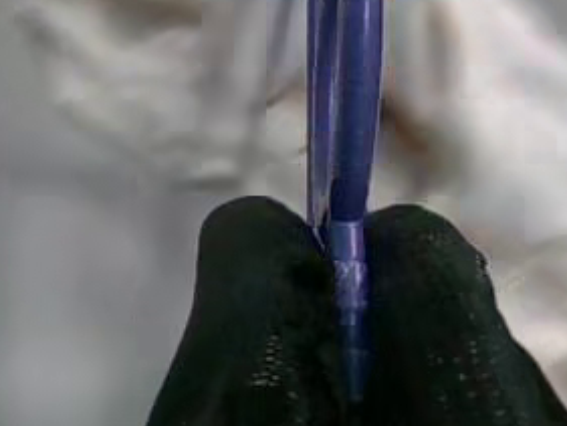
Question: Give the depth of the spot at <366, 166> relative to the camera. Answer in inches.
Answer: approx. 3 inches

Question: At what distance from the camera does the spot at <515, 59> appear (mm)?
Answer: approx. 268 millimetres

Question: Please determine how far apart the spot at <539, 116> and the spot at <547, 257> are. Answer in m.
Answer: approx. 0.05 metres

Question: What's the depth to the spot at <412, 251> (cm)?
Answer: approx. 8 centimetres

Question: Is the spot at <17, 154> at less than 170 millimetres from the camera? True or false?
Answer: false

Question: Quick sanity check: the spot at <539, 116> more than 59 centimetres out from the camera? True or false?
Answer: false

